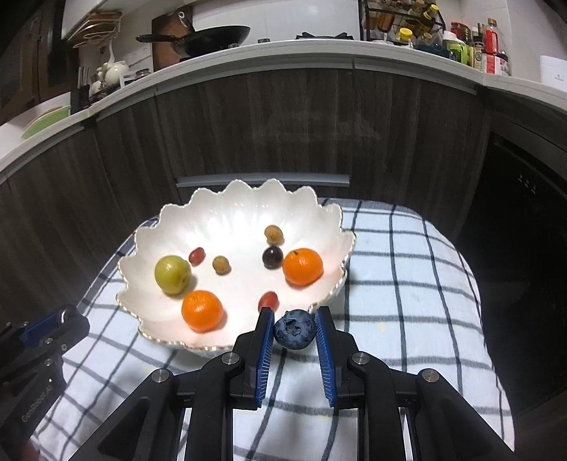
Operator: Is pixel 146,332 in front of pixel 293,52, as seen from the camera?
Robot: yes
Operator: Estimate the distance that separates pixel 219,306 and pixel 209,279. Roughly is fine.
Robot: 3 inches
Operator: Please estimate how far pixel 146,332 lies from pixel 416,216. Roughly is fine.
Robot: 17 inches
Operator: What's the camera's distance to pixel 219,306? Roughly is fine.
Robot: 9 inches
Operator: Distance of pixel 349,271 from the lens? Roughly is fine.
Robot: 12 inches
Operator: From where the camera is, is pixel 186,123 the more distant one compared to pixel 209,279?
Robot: yes
